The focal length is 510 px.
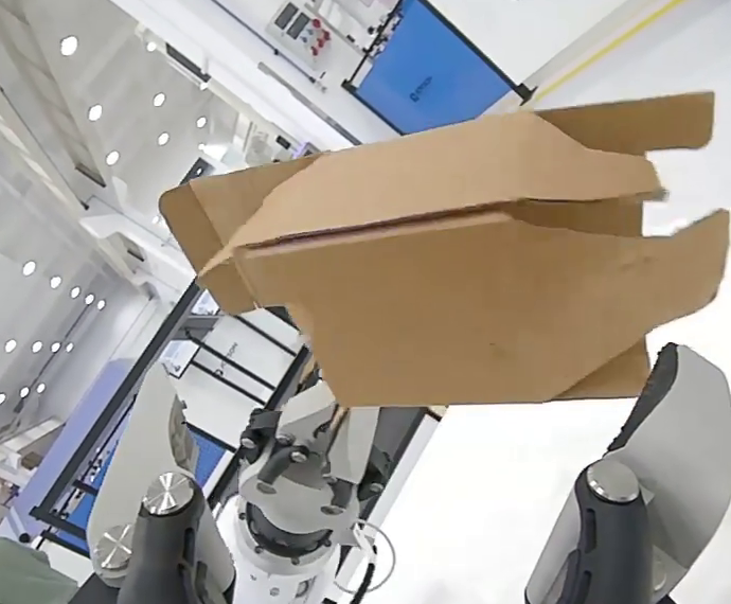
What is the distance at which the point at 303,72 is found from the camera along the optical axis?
439.7cm

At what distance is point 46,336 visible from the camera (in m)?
5.88

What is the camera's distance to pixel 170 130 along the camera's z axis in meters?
5.98

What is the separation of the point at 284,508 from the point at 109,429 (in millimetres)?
1158

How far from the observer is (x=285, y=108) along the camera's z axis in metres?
4.49

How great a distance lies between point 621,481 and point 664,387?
0.02m

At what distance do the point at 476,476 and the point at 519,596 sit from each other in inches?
6.44

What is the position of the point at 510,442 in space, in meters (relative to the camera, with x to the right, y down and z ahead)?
(0.152, 0.158, 0.541)

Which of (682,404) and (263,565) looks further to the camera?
(263,565)

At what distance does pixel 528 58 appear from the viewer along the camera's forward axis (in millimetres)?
3417

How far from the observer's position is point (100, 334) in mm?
6007

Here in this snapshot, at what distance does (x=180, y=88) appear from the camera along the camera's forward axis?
5.87 m

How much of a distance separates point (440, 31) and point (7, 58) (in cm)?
359.7

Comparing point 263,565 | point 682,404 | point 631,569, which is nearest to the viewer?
point 631,569

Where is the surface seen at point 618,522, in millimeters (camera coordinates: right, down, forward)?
(38, 34, 73)

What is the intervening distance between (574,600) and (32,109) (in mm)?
6018

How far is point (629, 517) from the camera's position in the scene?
0.07m

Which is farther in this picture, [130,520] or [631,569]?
[130,520]

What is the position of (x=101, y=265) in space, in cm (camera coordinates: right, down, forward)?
(-311.2, -37.9, 623.4)

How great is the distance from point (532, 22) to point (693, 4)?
112.1 cm

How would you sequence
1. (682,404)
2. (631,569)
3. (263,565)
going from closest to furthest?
(631,569)
(682,404)
(263,565)

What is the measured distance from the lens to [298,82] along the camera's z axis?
4367 mm
